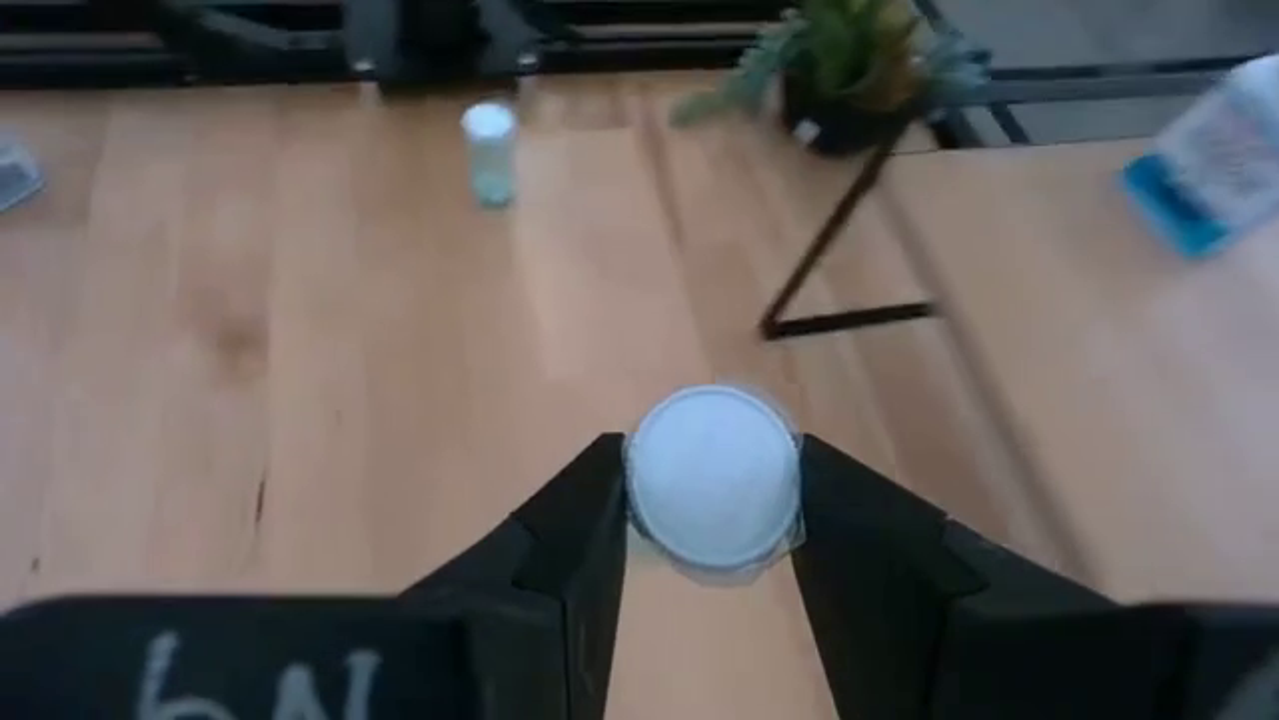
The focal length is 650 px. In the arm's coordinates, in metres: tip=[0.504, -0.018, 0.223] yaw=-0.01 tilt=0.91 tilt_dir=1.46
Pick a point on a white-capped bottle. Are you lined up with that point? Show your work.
White-capped bottle: at (712, 477)
Where the gripper would land if lowered vertically: (700, 463)
Error right in the picture ≈ -0.002 m
Error up in the picture ≈ -0.009 m
Picture right, in the arm's axes = (cos(yaw), sin(yaw)) = (cos(-0.01), sin(-0.01)) = (1.000, -0.010)
Picture up, in the arm's axes = (-sin(yaw), cos(yaw)) = (0.010, 1.000)
Move = error right * picture right + error up * picture up = -0.002 * (1.000, -0.010) + (-0.009) * (0.010, 1.000) = (-0.002, -0.009) m
Target = tip + move = (0.504, -0.018) + (-0.002, -0.009) = (0.502, -0.027) m
Length of the move = sqrt((-0.002)^2 + (-0.009)^2) = 0.009 m
Lined up (within 0.02 m)? 0.009 < 0.02, so yes
